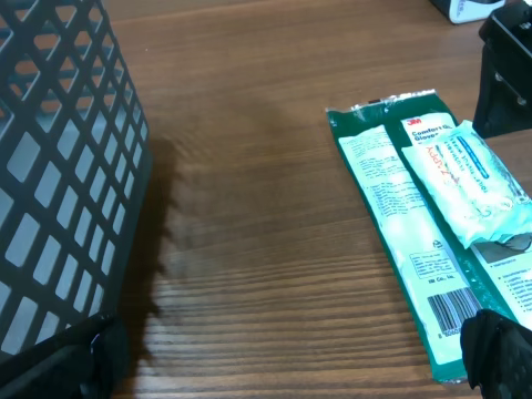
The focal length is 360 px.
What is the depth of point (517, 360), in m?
0.077
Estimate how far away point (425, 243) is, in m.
0.307
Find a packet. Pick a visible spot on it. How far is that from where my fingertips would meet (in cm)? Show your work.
Where the fingertips would meet: pixel (296, 327), depth ~ 9.5 cm
Packet: pixel (490, 211), depth ~ 29.3 cm
Ahead = object depth - fingertip depth = 29.3 - 9.5 = 19.8 cm
Right of the fingertips ~ 15.7 cm
Down from the fingertips ~ -2.5 cm
Distance = sqrt(ahead**2 + right**2 + down**2) = sqrt(19.8**2 + 15.7**2 + (-2.5)**2) = 25.4 cm
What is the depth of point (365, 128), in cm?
39.7
